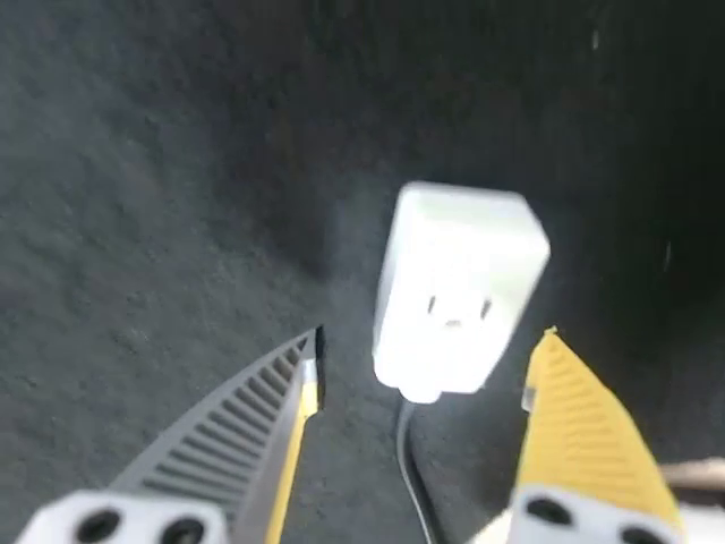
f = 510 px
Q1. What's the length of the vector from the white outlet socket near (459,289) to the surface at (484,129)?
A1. 3.8cm

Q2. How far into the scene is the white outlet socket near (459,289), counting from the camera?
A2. 11.1cm

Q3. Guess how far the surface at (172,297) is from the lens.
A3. 13.8cm

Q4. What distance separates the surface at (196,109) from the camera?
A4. 11.6cm

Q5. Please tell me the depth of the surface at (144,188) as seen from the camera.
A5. 12.4cm

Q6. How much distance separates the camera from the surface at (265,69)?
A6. 11.3cm

